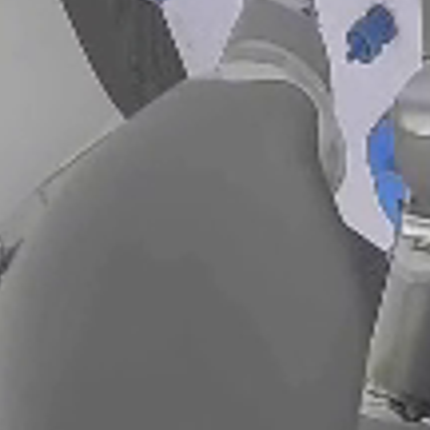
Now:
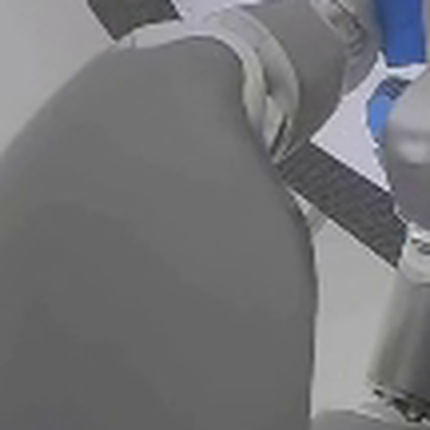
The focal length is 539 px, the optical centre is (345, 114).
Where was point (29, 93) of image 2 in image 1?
[8, 135]
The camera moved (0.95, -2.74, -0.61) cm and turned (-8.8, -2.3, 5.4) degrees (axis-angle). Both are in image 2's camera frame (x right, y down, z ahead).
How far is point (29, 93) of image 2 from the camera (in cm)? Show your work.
In image 1: (8, 135)
Lens distortion: too large to triangulate
Estimated depth ≈ 150.6 cm
